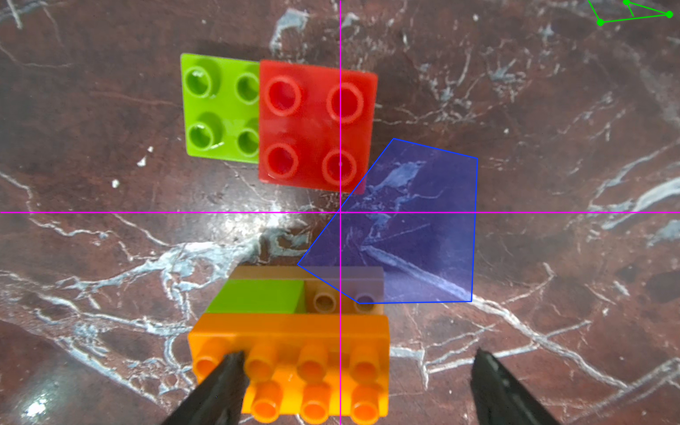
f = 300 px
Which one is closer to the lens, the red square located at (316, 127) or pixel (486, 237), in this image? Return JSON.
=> {"result": "red square located at (316, 127)"}
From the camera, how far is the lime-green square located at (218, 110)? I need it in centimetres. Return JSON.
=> {"result_cm": 10.1}
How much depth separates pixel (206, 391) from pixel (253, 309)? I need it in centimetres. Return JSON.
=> {"result_cm": 2.6}
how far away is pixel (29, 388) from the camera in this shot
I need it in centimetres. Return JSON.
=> {"result_cm": 16.9}
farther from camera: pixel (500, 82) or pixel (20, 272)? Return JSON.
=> {"result": "pixel (20, 272)"}
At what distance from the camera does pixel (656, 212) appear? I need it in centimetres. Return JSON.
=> {"result_cm": 11.1}
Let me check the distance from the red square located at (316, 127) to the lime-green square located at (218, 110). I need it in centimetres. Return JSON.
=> {"result_cm": 4.0}
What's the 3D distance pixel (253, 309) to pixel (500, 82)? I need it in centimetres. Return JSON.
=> {"result_cm": 11.3}
